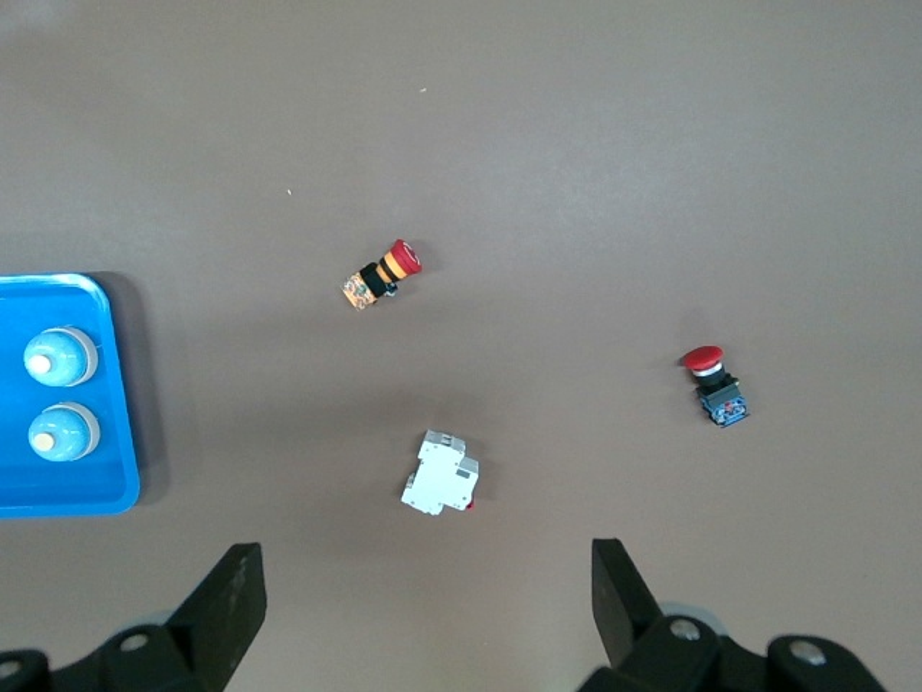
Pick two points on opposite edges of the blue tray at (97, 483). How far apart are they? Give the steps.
True size ≈ 26.5 cm
Opposite edges: (69, 274), (69, 515)
Apparent size = 515 - 274 = 241 px
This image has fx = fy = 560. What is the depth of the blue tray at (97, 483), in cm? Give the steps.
Distance = focal length * true size / apparent size = 560 * 26.5 / 241 = 61.6 cm
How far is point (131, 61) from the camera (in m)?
0.544
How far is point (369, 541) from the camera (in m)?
0.632
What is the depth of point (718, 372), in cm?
55.0
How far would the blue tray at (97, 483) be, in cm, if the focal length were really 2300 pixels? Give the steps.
Distance = focal length * true size / apparent size = 2300 * 26.5 / 241 = 252.9 cm
